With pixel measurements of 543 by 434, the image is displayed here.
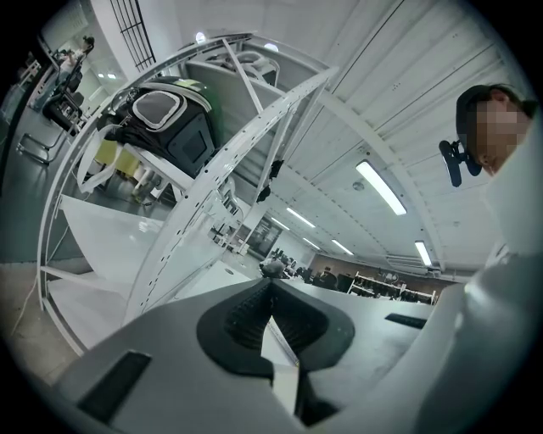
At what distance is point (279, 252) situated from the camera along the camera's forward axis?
4.545m

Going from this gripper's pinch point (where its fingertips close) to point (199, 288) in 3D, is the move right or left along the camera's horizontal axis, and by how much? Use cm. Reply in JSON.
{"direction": "left", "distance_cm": 23.7}

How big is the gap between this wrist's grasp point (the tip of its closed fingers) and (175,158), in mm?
401

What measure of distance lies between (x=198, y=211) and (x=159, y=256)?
10.8 centimetres

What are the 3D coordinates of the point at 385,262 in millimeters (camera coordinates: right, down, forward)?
(4094, 1630, 3491)

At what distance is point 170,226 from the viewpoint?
0.616 feet

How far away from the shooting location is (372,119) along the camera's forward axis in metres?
1.100

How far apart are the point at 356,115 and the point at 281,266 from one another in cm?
371.9

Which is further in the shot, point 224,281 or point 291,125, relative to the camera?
point 291,125

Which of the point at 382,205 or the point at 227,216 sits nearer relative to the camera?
the point at 227,216

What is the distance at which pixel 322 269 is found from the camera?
15.554 feet

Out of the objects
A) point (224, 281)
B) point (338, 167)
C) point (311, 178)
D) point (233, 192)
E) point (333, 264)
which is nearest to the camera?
point (224, 281)

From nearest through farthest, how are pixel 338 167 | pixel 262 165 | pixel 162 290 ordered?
1. pixel 162 290
2. pixel 262 165
3. pixel 338 167

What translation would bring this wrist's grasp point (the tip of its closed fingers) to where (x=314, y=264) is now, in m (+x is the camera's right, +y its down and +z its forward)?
(1.788, 1.915, 4.757)

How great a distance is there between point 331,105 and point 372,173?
1.021m

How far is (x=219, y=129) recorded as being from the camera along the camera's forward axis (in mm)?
376

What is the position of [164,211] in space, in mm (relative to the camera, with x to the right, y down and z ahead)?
(-2966, -142, 3001)

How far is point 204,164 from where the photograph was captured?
0.504 metres

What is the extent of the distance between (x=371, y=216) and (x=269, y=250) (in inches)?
131.03

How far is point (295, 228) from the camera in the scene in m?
4.613

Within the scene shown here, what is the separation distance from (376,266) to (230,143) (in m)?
5.624

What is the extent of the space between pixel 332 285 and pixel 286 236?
3.153 metres

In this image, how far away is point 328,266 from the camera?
4746 millimetres

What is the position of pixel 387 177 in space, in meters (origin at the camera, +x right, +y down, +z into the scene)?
(1.926, -0.642, 1.626)

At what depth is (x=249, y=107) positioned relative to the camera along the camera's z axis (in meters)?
0.448

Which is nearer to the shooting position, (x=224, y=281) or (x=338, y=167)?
(x=224, y=281)

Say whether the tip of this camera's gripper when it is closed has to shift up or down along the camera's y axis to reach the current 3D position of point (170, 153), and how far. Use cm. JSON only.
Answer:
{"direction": "up", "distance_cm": 22.0}
